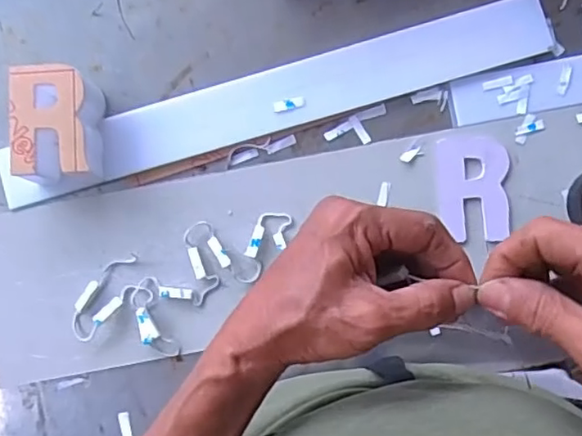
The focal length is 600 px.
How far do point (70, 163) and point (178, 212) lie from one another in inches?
3.46

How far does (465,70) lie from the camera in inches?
19.20

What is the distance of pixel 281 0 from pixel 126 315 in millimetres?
284

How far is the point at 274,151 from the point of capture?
493mm

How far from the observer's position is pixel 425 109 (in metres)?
0.490

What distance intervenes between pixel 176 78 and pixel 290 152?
0.111 metres

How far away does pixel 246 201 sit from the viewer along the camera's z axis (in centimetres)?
48.7

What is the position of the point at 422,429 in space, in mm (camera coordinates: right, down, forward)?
(63, 100, 283)

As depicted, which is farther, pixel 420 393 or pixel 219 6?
pixel 219 6

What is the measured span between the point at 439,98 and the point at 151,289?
0.279 meters

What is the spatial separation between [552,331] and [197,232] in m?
0.286

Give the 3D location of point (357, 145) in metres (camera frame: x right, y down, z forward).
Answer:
(0.054, -0.059, 0.491)

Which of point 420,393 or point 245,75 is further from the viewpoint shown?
point 245,75

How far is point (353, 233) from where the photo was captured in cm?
29.9

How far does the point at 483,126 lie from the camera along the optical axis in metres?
0.482

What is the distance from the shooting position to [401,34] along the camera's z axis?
0.491m

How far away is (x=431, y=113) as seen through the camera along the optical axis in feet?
1.605

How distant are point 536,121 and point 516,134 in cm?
2.0

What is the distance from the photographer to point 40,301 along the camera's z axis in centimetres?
49.0

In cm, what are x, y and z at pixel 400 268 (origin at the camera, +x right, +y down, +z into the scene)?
(6.0, 2.8, 32.9)
